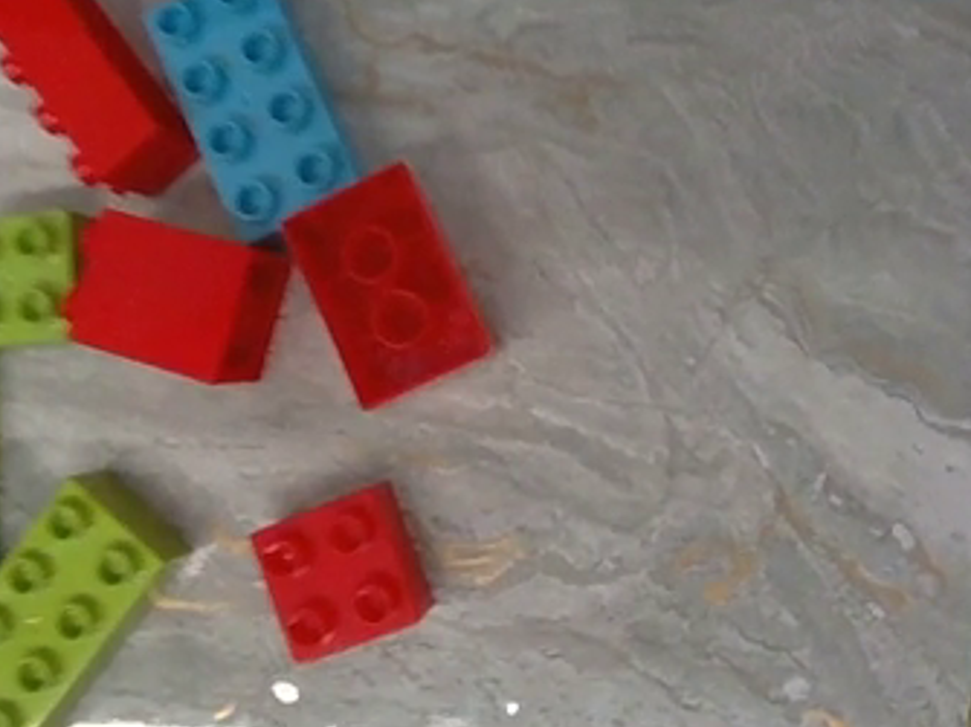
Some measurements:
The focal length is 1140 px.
Q1. Where the light blue brick at (244, 82) is the reference, is the lime brick at (50, 618) right or left of it in the photo?
A1. left

Q2. Would a straight-line move of 90 mm from the gripper's fingertips be too short to reach the red lego at (102, 99)? Reply YES or NO.
A2. YES

Q3. Does the lime brick at (50, 618) need to move down or up in the image so that it reaches the light blue brick at (244, 82)?
A3. up

